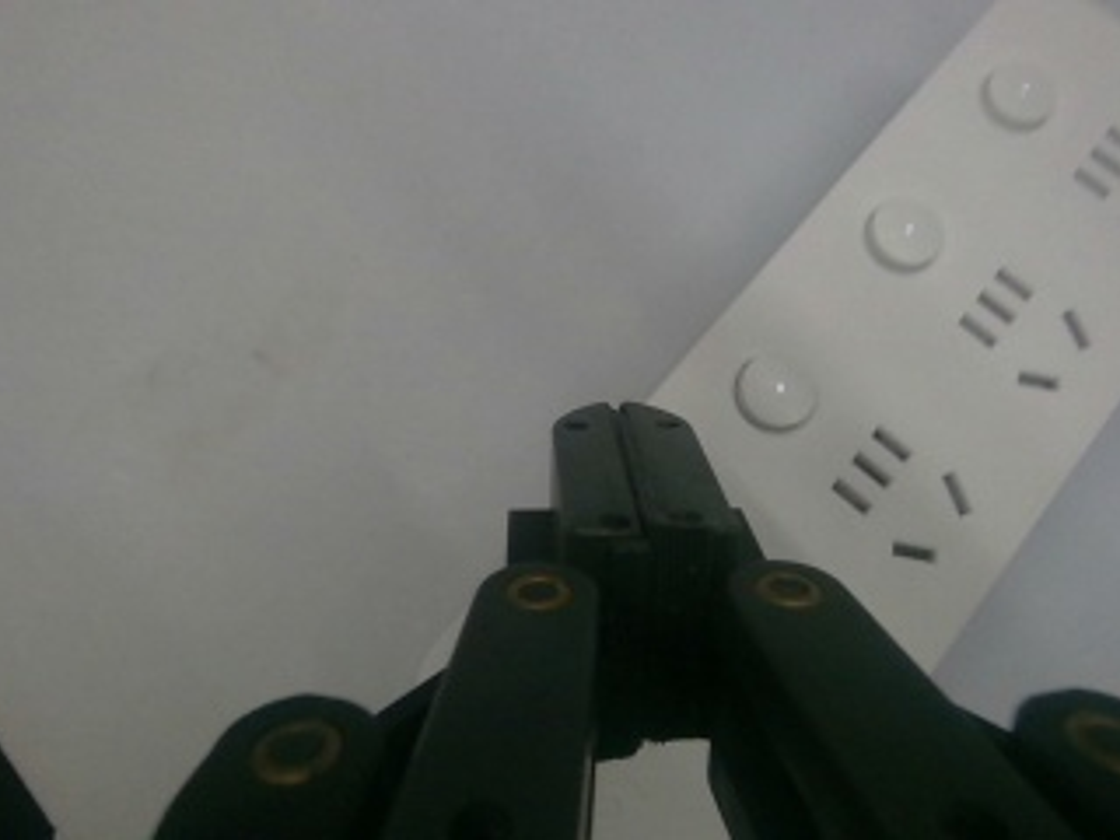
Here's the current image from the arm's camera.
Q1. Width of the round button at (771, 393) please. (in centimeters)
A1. About 1.5 cm across.

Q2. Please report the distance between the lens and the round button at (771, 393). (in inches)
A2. Around 5.4 in.

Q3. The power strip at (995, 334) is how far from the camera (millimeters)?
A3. I'd say 143 mm.

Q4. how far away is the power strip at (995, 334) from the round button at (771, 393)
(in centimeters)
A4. roughly 4.6 cm

